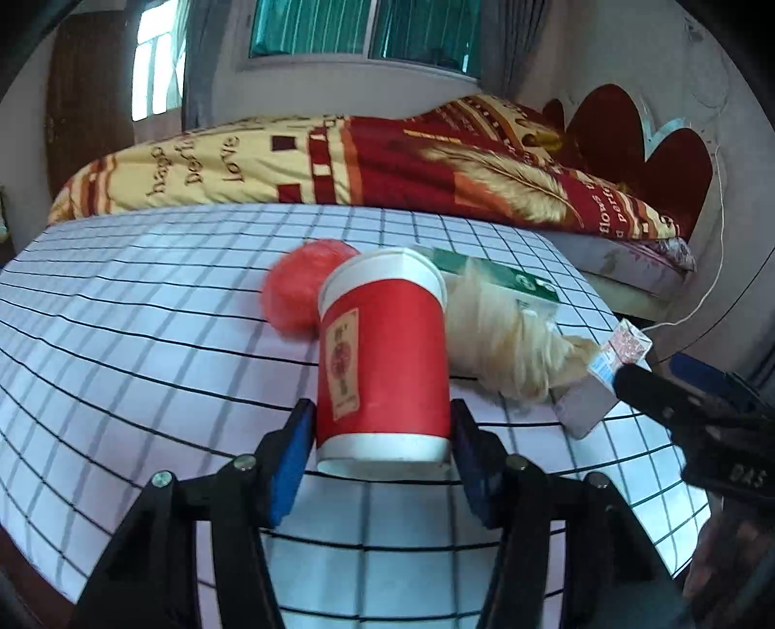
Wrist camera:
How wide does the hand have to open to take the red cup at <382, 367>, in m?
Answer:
0.051 meters
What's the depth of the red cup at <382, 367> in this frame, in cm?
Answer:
10.0 centimeters
